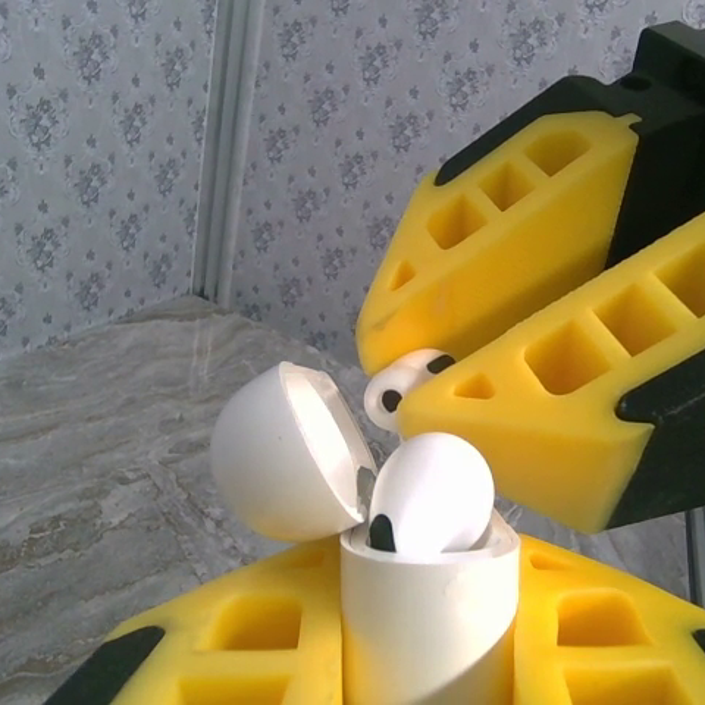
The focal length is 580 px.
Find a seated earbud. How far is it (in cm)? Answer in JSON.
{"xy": [432, 492], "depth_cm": 6.6}
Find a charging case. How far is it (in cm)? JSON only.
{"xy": [425, 624], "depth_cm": 5.9}
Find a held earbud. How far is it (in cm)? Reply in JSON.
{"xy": [410, 379], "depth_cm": 8.9}
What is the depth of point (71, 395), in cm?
56.2
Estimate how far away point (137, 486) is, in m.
0.485
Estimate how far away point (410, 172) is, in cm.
71.5
